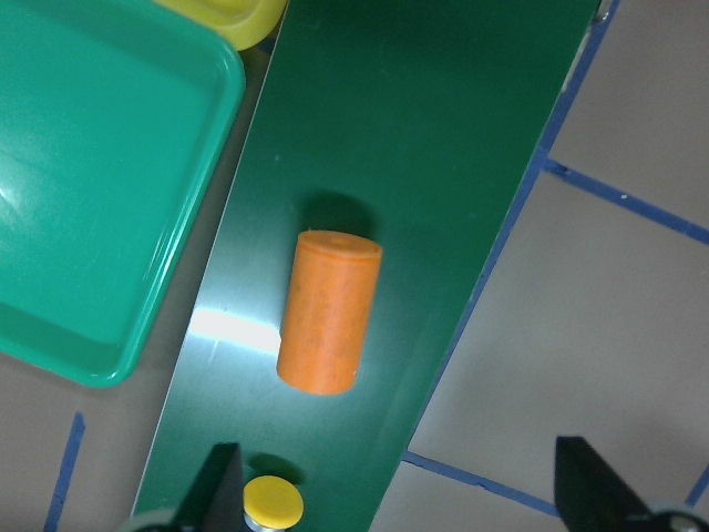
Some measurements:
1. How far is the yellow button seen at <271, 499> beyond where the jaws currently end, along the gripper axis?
About 14.5 centimetres.
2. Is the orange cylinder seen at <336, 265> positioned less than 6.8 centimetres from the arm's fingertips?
No.
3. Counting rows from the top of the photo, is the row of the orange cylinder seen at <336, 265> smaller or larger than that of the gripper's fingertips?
Smaller.
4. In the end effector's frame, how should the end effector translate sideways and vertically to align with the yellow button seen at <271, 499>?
Left 6.4 centimetres / down 10.2 centimetres.
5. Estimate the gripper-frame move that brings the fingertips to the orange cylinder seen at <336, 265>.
Left 2.2 centimetres / up 4.7 centimetres / forward 10.2 centimetres.
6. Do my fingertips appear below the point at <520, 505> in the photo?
No.
